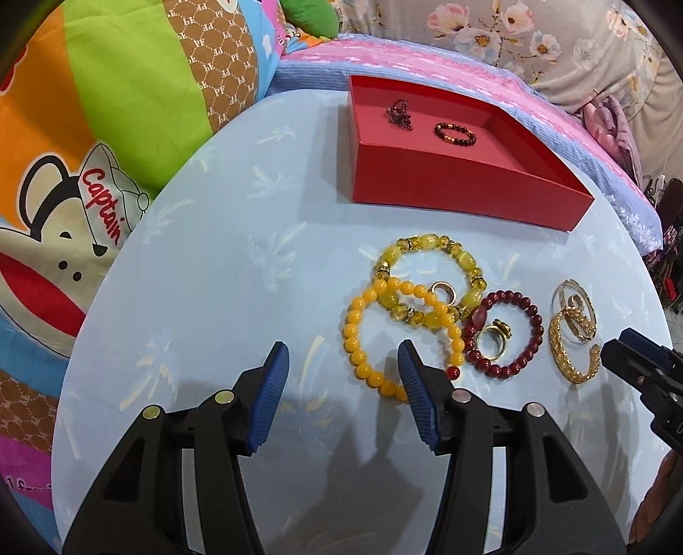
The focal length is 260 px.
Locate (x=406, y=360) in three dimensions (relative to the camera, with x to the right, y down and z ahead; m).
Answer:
(0.028, 0.035, 0.106)

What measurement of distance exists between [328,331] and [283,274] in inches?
1.71

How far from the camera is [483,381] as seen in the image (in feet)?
0.39

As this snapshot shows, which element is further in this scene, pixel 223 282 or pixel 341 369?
pixel 223 282

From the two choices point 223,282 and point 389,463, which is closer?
point 389,463

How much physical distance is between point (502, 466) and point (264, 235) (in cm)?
19.9

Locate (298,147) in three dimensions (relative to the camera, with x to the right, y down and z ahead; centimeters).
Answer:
(-4.3, -12.9, 23.4)

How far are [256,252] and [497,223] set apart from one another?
18.9 centimetres

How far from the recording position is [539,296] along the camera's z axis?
15.3 cm

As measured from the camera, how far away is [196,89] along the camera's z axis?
8.09 inches

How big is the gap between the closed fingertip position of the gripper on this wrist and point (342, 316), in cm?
1.6

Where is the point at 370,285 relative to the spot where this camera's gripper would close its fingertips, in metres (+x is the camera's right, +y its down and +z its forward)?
(0.017, -0.030, 0.019)

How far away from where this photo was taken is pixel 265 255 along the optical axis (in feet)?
0.51

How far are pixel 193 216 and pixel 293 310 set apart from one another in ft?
0.36

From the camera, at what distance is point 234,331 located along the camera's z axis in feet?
0.42

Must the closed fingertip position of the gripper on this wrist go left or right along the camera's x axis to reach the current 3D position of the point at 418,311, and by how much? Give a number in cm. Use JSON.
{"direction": "right", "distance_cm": 4.4}

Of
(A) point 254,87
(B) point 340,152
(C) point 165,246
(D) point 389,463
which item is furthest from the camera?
(A) point 254,87

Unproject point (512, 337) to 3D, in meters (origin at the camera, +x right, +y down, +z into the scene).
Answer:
(0.106, 0.037, 0.135)

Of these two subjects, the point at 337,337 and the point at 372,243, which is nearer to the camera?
the point at 337,337

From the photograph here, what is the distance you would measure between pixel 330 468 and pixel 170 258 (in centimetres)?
15.7

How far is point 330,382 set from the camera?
0.12 meters

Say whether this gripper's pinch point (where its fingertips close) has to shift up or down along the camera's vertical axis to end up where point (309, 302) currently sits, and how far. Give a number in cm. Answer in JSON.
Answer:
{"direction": "up", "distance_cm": 2.1}

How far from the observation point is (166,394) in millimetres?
103

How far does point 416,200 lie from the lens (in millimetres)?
183

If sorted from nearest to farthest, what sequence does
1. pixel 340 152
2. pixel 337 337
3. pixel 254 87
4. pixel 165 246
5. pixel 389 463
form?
pixel 389 463, pixel 337 337, pixel 165 246, pixel 340 152, pixel 254 87

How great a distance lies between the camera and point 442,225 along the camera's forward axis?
0.18 m

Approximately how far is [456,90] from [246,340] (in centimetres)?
52.5
